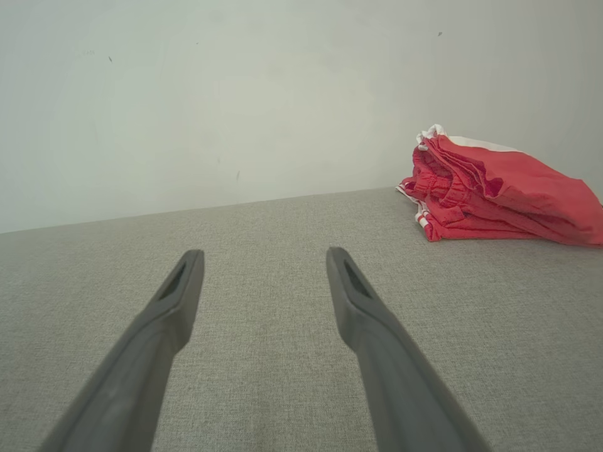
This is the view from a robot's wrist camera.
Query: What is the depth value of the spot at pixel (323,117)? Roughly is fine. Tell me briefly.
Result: 24 inches from the camera.
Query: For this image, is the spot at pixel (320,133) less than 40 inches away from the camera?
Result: Yep.
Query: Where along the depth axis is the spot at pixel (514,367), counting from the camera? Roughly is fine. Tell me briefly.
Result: Somewhere near 8 inches.
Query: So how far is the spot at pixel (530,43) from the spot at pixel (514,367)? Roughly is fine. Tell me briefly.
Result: Straight line: 24 inches.
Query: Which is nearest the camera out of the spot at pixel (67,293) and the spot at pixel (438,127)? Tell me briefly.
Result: The spot at pixel (67,293) is closer.
